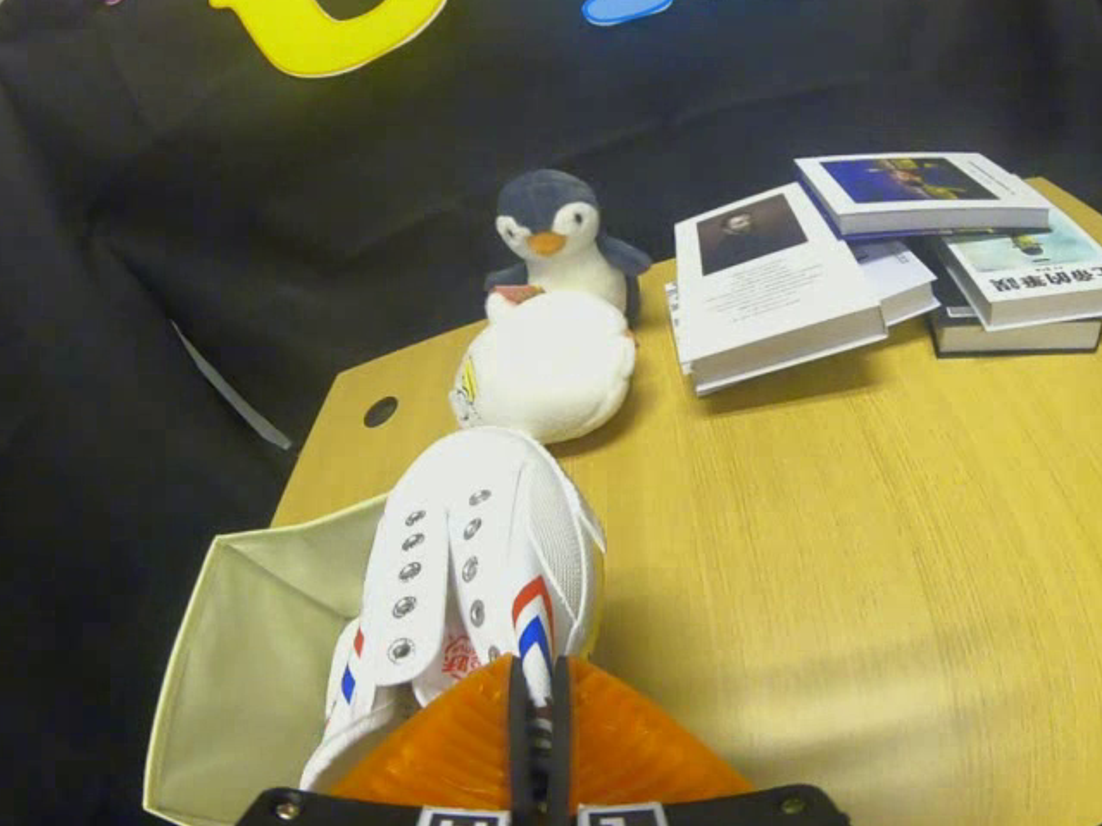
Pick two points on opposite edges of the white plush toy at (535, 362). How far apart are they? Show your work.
Real size ~ 15.1 cm
Edge pixels: (466, 349), (628, 381)
Size in pixels = sqrt((628 - 466)**2 + (381 - 349)**2) = 165 px
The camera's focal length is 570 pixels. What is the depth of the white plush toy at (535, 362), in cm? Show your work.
Depth = focal length * real size / size in pixels = 570 * 15.1 / 165 = 52.2 cm
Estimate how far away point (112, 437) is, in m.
0.752
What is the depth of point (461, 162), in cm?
67.9
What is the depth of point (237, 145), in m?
0.639
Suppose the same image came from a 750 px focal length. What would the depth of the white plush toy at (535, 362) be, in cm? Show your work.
Depth = focal length * real size / size in pixels = 750 * 15.1 / 165 = 68.6 cm
